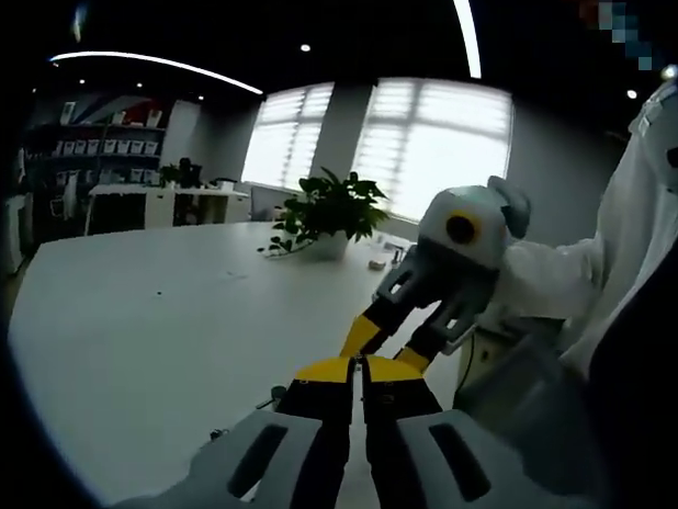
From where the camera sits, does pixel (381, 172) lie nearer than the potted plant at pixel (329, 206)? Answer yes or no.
no

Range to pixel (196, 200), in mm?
3447 mm

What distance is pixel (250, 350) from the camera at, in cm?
34.0 cm

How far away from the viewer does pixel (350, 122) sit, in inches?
105.3 in

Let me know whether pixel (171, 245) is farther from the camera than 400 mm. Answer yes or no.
yes

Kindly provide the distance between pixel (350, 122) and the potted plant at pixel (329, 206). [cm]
236.3 cm

